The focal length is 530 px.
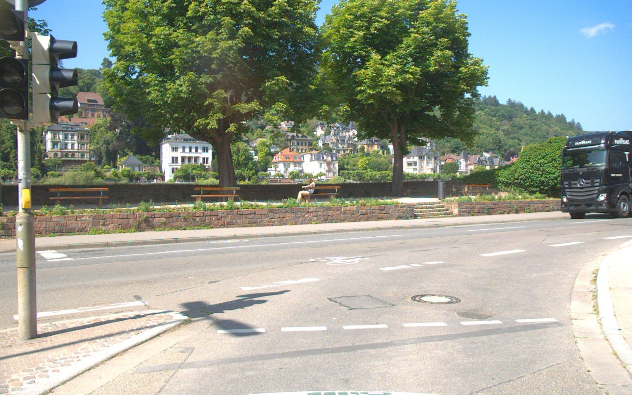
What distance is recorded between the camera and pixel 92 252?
547 inches

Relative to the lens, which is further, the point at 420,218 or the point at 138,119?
the point at 138,119

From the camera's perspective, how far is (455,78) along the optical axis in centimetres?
3129

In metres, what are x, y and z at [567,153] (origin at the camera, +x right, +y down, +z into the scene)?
(12.20, -1.93, 26.33)

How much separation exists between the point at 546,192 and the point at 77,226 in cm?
2710

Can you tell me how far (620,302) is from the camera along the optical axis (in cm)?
673

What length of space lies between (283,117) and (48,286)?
19611mm

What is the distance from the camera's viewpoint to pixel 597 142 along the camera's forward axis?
25.1 meters

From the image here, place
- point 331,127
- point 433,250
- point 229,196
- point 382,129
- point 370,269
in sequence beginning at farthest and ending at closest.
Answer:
point 382,129 → point 331,127 → point 229,196 → point 433,250 → point 370,269

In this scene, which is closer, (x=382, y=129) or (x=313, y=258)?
(x=313, y=258)

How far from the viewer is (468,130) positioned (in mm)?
32818

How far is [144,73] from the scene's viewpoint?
26753 mm

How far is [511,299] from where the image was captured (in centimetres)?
751

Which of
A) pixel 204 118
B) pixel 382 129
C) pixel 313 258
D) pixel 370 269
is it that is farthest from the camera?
pixel 382 129

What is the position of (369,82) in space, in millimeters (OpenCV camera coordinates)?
(2660, -5953, 29565)

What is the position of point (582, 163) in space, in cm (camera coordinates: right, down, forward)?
(1337, -153, 2719)

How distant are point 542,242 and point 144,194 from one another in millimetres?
20954

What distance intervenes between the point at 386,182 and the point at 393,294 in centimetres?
2966

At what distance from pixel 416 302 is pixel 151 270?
17.6 feet

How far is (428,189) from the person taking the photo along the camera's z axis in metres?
36.6

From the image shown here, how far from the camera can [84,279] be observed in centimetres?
924

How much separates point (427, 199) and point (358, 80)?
24.3 feet

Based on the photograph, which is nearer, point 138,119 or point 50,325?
point 50,325
